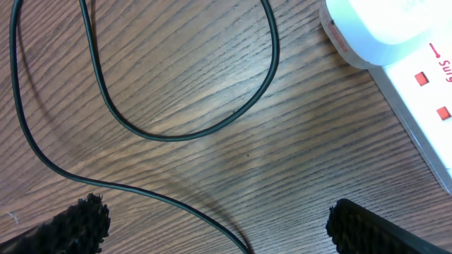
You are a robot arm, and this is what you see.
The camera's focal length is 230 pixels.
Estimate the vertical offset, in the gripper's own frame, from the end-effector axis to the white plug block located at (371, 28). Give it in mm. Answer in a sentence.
In the wrist camera image, the vertical offset of the white plug block located at (371, 28) from the gripper's pointing line is 69 millimetres up.

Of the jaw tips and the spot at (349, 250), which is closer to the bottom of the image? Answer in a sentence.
The spot at (349, 250) is nearer the bottom of the image than the jaw tips.

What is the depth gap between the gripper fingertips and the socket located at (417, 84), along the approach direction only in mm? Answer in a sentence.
For the fingertips to be even with the socket located at (417, 84), the arm must advance 52 millimetres.

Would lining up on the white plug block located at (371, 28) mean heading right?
yes

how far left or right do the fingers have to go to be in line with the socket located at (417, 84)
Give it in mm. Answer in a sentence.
To line the gripper up with the socket located at (417, 84), it needs to move 106 millimetres right.

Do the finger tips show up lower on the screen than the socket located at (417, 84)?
Yes.

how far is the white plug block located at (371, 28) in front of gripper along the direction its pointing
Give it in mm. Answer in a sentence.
Depth-wise, along the approach, the white plug block located at (371, 28) lies in front of the fingers by 35 millimetres.

